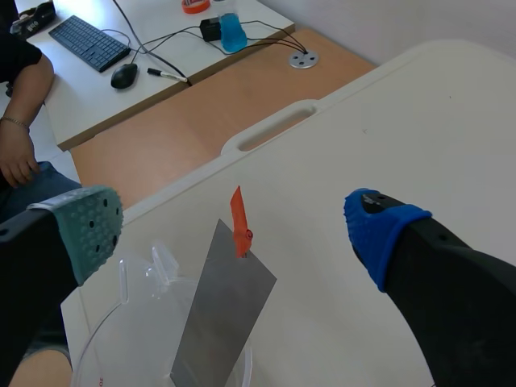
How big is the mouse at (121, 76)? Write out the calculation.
True size ≈ 5.9 cm
Edge pixels: (112, 76), (135, 76)
Size in pixels = 135 - 112 = 23 px
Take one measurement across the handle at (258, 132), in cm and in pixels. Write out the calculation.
True size ≈ 12.7 cm
Edge pixels: (221, 152), (317, 101)
Size in pixels = √((317 - 221)² + (152 - 101)²) = 109 px
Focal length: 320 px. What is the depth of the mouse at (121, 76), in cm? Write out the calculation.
Distance from the camera = focal length × true size / size in pixels = 320 × 5.9 / 23 = 82.1 cm
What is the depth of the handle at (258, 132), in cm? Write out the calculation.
Distance from the camera = focal length × true size / size in pixels = 320 × 12.7 / 109 = 37.3 cm
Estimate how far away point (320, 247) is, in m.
0.27
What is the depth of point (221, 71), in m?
0.81
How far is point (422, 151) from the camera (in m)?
0.31
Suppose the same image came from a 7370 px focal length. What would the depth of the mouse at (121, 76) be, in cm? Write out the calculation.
Distance from the camera = focal length × true size / size in pixels = 7370 × 5.9 / 23 = 1890.6 cm
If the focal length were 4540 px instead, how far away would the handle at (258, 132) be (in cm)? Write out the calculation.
Distance from the camera = focal length × true size / size in pixels = 4540 × 12.7 / 109 = 529.0 cm
